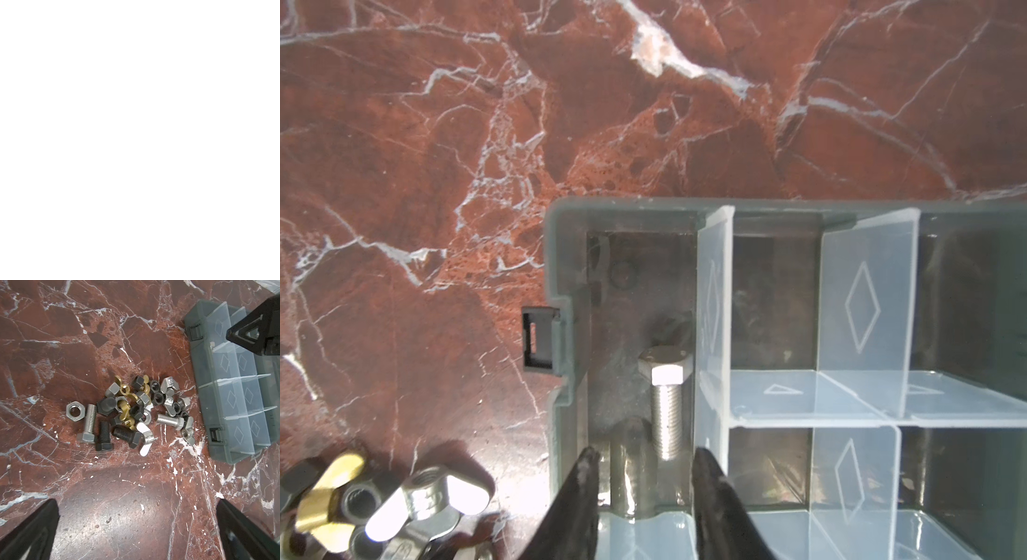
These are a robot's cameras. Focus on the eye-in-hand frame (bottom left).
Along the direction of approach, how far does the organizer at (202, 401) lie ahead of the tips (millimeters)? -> 246 millimeters from the fingertips.
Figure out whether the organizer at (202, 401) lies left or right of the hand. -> I'm going with right.
